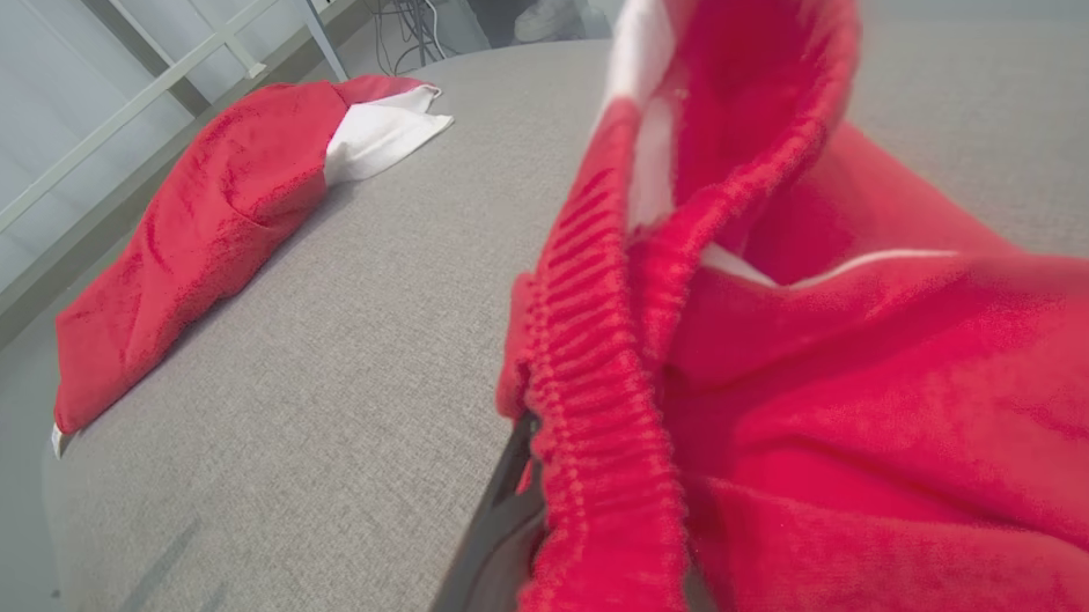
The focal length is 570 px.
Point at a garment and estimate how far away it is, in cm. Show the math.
Location: (307, 137)
Endpoints: (58, 350), (385, 76)
Size in pixels = √((385 - 58)² + (350 - 76)²) = 427 px
Actual size ≈ 26.9 cm
Depth = focal length · actual size / size in pixels = 570 · 26.9 / 427 = 35.9 cm
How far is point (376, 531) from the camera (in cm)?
20.2
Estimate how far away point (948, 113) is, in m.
0.204
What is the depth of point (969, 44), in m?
0.223
